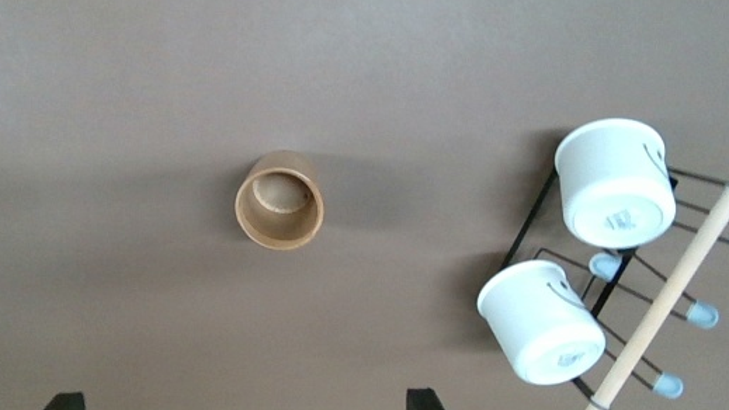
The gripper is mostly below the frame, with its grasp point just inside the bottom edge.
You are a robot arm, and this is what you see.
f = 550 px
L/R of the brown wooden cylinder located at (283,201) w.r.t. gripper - Right
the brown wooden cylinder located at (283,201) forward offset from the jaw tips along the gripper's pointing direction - 438mm
